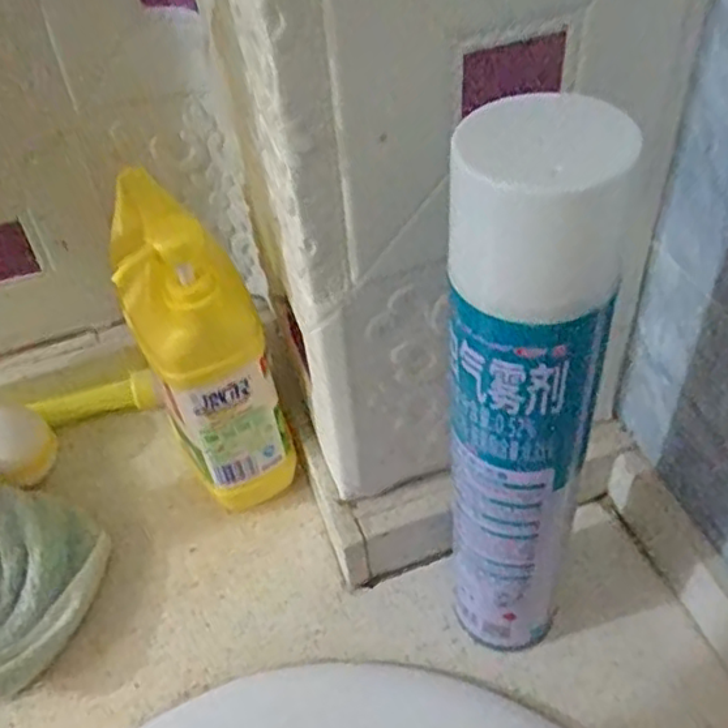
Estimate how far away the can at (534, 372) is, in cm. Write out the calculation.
Edge pixels: (544, 93), (544, 637)
Real size ≈ 26.4 cm
Size in the image = 637 − 93 = 544 px
Focal length ≈ 770 px
Distance = focal length × real size ÷ size in the image = 770 × 26.4 ÷ 544 = 37.4 cm
